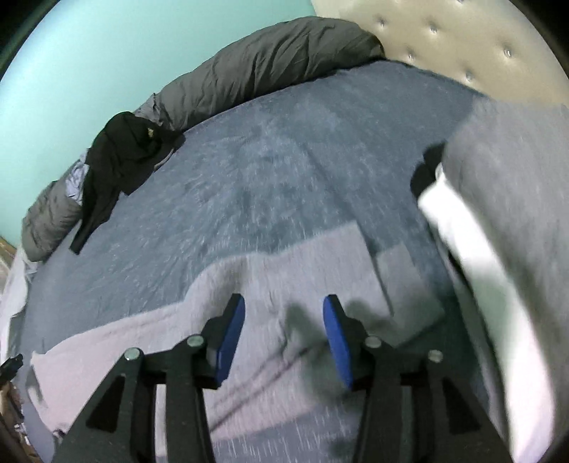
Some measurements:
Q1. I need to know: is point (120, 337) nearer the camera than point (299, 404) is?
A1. No.

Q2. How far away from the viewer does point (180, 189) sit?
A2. 15.5 inches.

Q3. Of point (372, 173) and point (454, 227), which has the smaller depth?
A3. Point (454, 227).

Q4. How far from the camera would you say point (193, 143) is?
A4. 19.8 inches.

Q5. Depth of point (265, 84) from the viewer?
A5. 19.2 inches.

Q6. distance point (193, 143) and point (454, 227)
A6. 23.0 inches.

